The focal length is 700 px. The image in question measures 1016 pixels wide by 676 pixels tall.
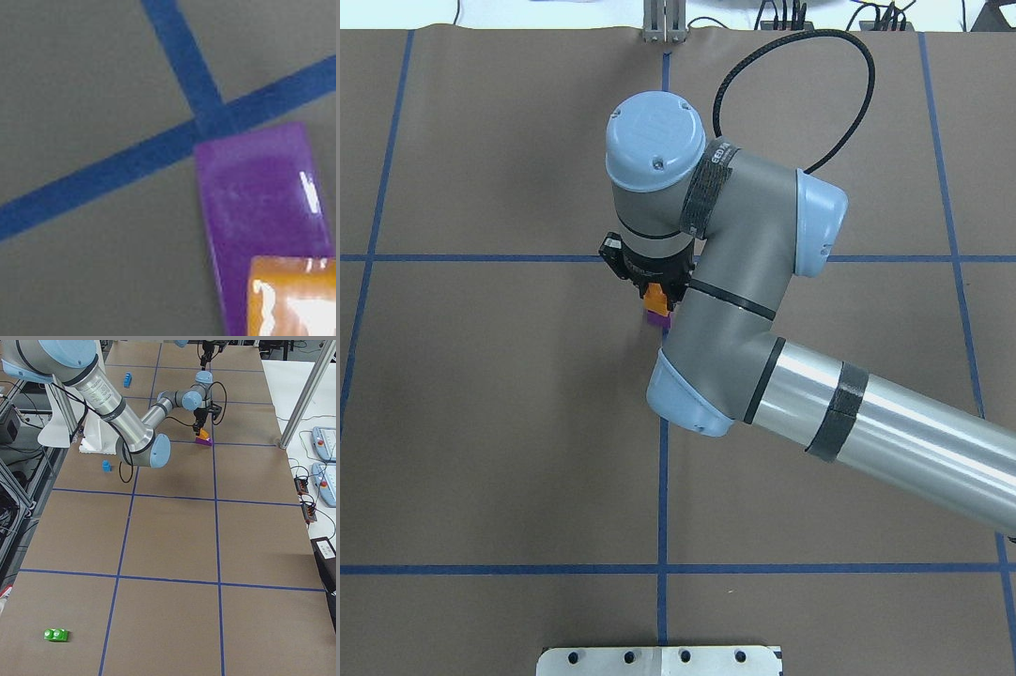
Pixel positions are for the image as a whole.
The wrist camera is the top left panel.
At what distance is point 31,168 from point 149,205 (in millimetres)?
38

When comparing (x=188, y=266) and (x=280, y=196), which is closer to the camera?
(x=280, y=196)

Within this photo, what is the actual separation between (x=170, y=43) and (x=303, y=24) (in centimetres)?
4.0

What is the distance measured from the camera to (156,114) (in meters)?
0.214

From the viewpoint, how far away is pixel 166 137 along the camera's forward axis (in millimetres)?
214

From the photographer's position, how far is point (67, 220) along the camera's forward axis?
22.0cm

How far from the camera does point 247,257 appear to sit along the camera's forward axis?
0.186m

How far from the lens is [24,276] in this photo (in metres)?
0.223

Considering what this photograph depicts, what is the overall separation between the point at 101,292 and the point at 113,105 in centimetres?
5.6

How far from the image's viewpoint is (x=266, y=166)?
186mm

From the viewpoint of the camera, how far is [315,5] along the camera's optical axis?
0.671 feet

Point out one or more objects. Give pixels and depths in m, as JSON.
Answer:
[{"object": "purple brick", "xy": [260, 198], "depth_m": 0.186}]

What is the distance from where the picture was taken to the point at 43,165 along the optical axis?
0.725 feet

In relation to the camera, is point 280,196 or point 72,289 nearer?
point 280,196

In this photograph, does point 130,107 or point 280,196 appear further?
point 130,107

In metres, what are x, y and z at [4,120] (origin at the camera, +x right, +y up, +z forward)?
(-0.049, 0.015, 0.222)

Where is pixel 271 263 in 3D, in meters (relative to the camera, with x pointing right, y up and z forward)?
(0.022, -0.020, 0.150)
